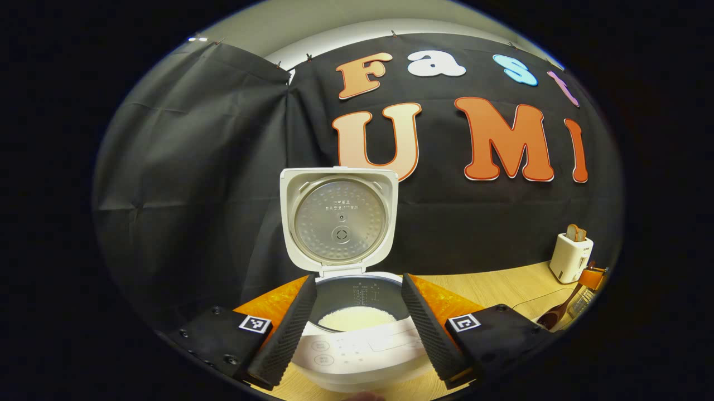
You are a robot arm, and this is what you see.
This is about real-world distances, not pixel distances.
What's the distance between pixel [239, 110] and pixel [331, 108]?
41.2 cm.
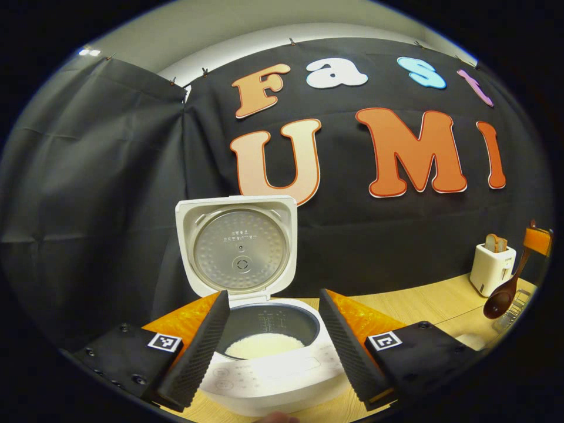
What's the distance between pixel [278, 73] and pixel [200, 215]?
76.6 cm.
